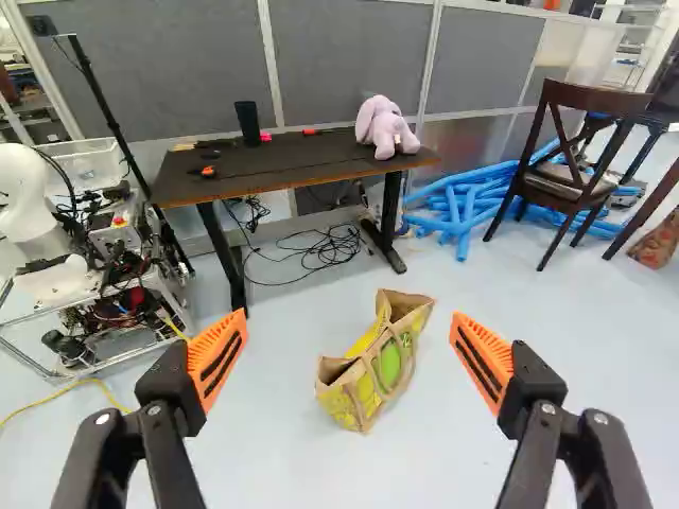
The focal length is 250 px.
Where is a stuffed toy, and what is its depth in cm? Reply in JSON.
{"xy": [384, 128], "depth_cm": 98.3}
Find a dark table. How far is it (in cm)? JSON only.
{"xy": [281, 171], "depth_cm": 91.4}
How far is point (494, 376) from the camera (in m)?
0.12
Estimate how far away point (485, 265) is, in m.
1.50
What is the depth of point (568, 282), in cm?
140.2
